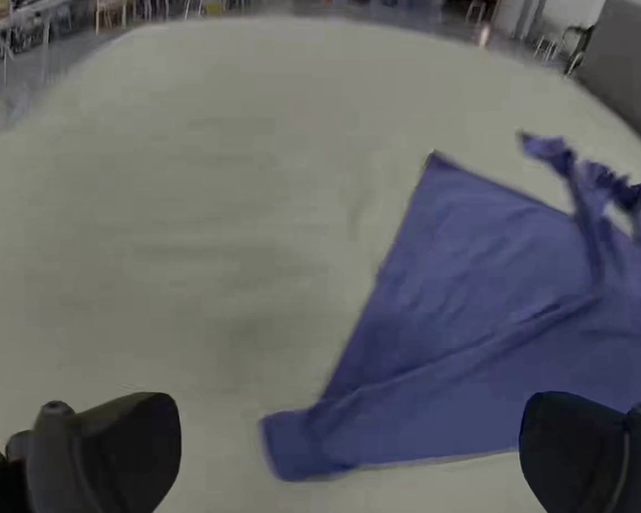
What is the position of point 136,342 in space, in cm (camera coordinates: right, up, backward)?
(-16.6, -7.8, -24.9)

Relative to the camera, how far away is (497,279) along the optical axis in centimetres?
31.8

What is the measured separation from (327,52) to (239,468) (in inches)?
39.10

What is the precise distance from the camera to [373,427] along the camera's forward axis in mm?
219

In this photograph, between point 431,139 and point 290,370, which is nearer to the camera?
point 290,370

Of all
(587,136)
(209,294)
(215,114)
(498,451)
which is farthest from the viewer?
(587,136)

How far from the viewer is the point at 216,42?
0.876 m

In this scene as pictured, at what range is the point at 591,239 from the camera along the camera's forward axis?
37.8 cm

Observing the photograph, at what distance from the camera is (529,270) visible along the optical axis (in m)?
0.329

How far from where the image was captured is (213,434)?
0.210 metres

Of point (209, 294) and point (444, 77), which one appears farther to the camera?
point (444, 77)

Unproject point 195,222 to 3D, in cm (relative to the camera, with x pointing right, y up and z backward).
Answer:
(-14.2, 3.7, -34.1)

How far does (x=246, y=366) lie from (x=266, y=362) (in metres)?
0.017

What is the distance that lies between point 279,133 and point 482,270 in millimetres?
361

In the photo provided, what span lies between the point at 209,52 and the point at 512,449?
1.105 meters

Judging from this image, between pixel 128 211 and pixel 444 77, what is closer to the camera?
pixel 128 211

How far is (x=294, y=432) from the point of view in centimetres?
21.7

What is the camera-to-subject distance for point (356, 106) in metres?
0.572

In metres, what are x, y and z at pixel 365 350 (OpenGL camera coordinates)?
(0.038, -0.081, -0.262)

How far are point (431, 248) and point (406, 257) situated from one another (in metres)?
0.036

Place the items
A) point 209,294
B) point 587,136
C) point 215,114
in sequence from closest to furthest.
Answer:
point 209,294, point 215,114, point 587,136

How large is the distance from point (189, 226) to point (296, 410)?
22.8 centimetres

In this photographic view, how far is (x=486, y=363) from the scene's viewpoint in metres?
0.256
